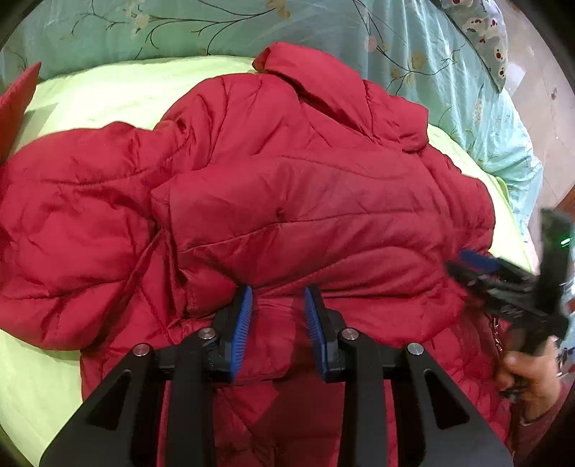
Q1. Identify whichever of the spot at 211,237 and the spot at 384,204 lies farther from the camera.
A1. the spot at 384,204

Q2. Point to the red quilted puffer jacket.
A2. 306,200

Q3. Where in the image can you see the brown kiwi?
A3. not in frame

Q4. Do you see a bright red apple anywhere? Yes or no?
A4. no

